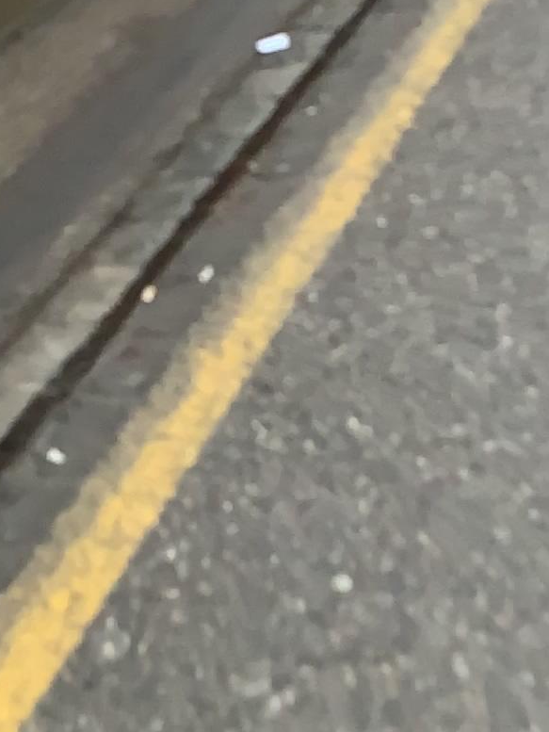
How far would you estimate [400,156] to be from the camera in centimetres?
274

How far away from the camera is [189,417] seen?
7.18 ft

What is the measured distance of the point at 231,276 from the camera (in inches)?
98.1

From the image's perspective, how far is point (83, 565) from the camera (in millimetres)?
1951

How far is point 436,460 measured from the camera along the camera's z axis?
6.61 ft

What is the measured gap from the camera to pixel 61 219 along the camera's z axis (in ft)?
8.73

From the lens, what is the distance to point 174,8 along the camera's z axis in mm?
3430

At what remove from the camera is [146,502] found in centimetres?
205

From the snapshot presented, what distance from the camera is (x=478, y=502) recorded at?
1.93 metres
